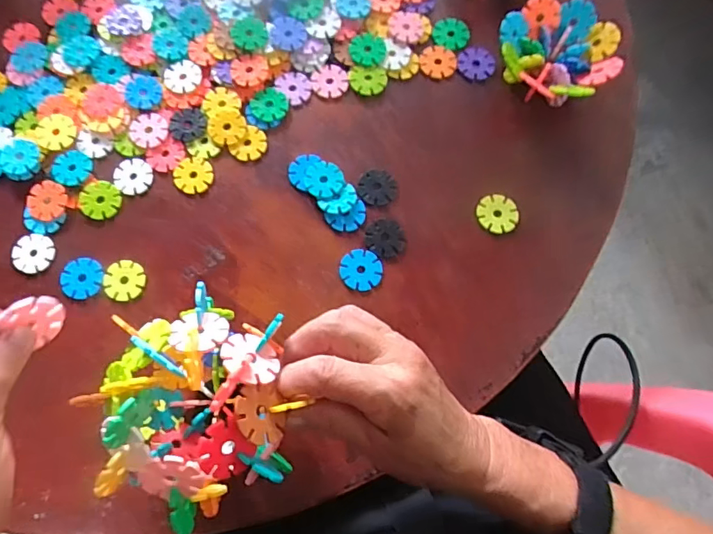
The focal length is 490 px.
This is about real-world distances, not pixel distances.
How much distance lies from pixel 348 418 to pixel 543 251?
8.42 inches

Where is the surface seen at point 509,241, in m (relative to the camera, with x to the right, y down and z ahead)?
(0.117, -0.020, 0.387)

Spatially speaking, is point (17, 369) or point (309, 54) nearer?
point (17, 369)

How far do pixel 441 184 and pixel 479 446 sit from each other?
20.7 centimetres

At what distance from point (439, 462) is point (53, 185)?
0.35 meters

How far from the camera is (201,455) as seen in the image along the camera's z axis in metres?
0.23

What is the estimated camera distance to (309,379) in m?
0.25

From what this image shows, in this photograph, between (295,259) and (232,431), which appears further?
(295,259)

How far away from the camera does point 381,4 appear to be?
1.417 ft

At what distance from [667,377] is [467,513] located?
74.7cm

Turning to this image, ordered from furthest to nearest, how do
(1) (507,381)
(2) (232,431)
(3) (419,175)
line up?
1. (3) (419,175)
2. (1) (507,381)
3. (2) (232,431)

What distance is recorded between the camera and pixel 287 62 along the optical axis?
0.42 m

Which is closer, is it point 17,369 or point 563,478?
point 17,369

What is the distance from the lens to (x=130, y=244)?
1.205 ft

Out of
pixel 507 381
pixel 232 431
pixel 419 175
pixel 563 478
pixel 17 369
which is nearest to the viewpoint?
pixel 17 369

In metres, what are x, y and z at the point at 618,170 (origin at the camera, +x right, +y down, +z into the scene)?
(0.206, -0.077, 0.408)

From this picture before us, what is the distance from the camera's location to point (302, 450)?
331mm

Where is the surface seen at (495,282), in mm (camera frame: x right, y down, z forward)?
(102, 12, 372)

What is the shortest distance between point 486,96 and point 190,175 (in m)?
0.26

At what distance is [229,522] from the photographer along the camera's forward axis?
32.0 centimetres

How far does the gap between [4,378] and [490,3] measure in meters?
0.47

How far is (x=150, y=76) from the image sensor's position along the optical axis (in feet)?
1.32

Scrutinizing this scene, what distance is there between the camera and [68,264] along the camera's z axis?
35.8 centimetres
